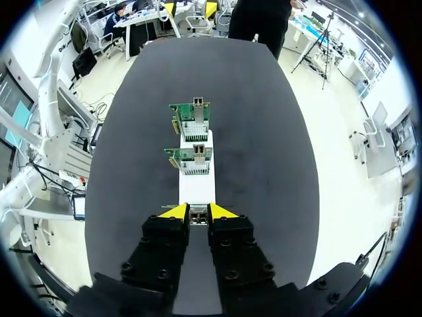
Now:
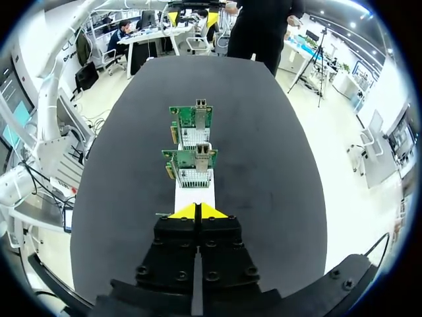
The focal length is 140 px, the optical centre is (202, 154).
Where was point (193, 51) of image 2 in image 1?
[193, 30]
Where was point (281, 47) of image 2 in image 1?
[285, 30]
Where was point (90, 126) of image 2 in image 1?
[91, 111]
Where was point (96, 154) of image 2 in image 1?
[102, 145]
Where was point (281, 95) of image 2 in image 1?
[283, 80]
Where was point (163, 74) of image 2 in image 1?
[163, 59]
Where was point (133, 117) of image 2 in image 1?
[135, 106]
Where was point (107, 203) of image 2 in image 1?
[117, 191]
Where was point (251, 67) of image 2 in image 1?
[253, 50]
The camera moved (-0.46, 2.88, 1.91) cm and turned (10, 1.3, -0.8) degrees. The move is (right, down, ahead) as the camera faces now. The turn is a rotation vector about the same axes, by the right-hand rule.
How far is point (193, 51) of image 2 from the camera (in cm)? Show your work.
Same point in image 1: (193, 30)
Lens distortion: too large to triangulate
Depth by eye ≈ 193.3 cm
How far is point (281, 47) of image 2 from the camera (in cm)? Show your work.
Same point in image 1: (285, 30)
Lens distortion: too large to triangulate
Depth by eye ≈ 69.6 cm
